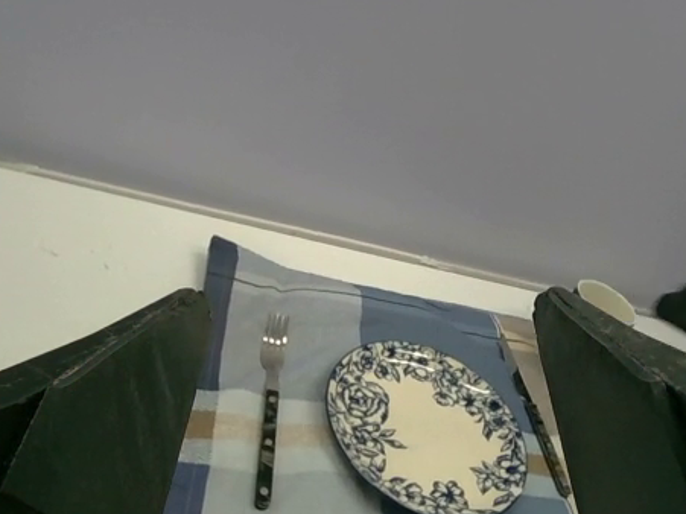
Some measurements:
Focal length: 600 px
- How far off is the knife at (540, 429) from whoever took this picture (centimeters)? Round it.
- approx. 66 centimeters
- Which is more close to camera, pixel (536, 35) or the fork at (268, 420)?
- the fork at (268, 420)
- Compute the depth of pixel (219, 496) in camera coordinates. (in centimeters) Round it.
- approx. 48 centimeters
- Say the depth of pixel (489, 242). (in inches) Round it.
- approx. 35 inches
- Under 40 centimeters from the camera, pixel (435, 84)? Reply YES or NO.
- NO
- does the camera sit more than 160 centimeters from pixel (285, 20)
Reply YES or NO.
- NO
